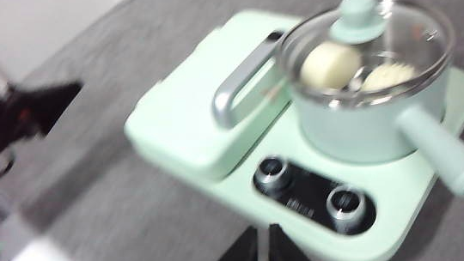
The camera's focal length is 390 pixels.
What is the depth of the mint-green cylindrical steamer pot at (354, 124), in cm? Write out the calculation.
Actual span: about 13.8 cm
Edge pixels: (300, 124), (446, 85)
Span in the image = sqrt((446 - 300)^2 + (124 - 85)^2) = 151 px
Depth = focal length * actual span / span in the image = 390 * 13.8 / 151 = 35.6 cm
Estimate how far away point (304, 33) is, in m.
0.410
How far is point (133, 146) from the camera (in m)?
0.580
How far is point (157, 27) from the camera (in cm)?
79.4
